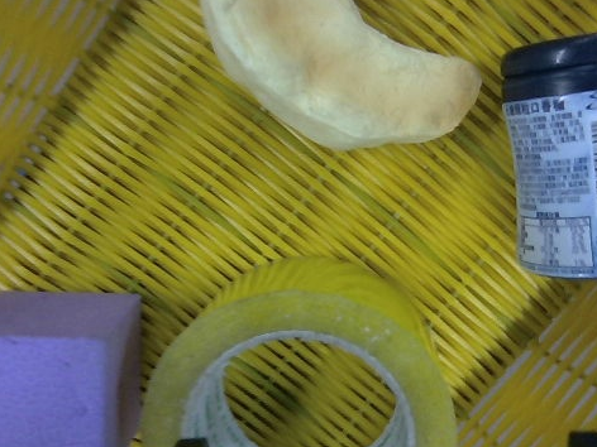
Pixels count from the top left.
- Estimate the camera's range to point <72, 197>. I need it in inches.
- Estimated at 9.7 inches.
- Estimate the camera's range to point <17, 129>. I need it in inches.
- Estimated at 9.3 inches.
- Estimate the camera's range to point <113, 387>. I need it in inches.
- Estimated at 7.8 inches.
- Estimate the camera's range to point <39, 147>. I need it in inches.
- Estimated at 9.7 inches.
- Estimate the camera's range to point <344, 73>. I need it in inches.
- Estimated at 7.6 inches.
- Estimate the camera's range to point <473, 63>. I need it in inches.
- Estimated at 8.8 inches.
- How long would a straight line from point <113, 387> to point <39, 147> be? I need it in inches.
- I get 4.2 inches.
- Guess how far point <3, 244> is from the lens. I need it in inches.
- Around 9.8 inches.
